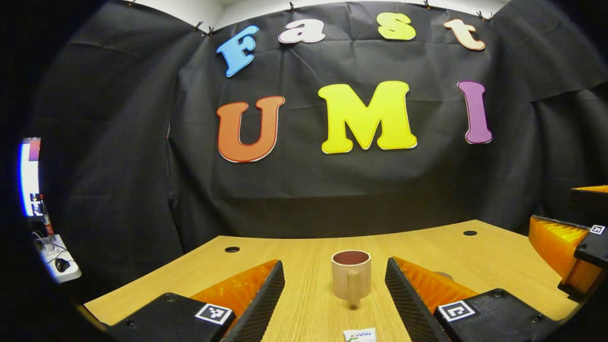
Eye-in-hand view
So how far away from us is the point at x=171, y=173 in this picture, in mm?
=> 721 mm
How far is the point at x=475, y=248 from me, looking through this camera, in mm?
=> 383 mm
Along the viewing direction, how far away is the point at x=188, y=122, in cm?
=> 74 cm
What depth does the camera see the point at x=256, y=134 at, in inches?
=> 30 in
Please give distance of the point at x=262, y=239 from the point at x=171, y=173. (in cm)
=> 48 cm
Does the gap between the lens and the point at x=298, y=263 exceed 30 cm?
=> yep
